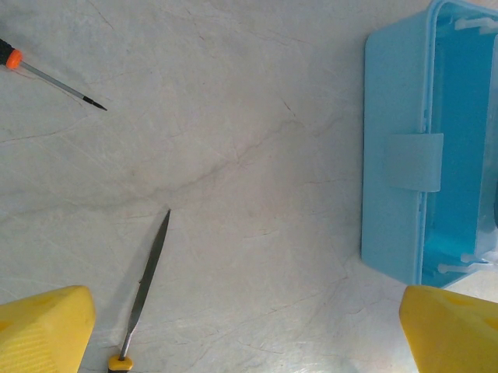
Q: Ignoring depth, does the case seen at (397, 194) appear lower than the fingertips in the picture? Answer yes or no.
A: No.
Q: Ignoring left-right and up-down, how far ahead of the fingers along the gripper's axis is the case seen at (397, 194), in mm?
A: Still 186 mm.
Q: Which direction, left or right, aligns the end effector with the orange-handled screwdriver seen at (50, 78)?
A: Left, judging by the image.
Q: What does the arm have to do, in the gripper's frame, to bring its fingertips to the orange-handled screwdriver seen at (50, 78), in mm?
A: You'd move 118 mm to the left, 52 mm up and 126 mm forward.
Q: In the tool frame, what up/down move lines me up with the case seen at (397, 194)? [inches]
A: The up/down move of the end effector in its own frame that lines it up with the case seen at (397, 194) is 2.3 in down.
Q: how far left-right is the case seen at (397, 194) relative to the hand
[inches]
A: Maybe 5.7 in to the right.
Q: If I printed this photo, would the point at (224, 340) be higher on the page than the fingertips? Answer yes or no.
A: No.
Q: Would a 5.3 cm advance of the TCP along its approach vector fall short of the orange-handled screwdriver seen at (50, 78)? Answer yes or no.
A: Yes.
